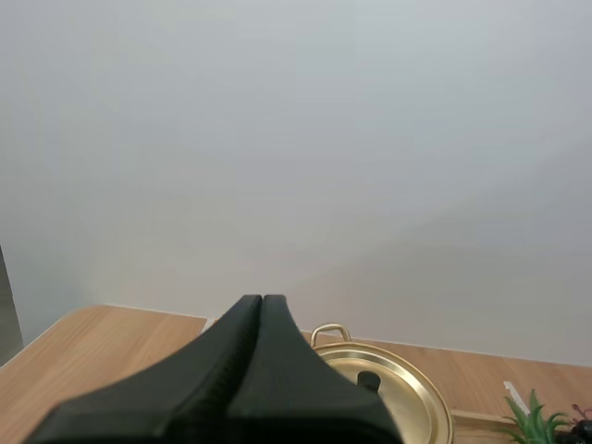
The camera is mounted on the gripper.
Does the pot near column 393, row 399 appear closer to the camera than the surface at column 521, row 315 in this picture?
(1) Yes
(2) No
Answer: 1
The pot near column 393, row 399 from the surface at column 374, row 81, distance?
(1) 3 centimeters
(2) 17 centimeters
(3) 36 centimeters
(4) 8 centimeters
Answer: 3
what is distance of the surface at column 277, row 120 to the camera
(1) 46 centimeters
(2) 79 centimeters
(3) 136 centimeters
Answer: 1
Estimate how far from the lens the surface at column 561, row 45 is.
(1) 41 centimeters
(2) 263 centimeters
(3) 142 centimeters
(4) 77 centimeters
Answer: 1
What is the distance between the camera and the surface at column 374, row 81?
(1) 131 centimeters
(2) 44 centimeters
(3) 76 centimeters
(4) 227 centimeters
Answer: 2
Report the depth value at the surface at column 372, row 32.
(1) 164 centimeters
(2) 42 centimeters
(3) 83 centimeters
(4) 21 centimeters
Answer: 2
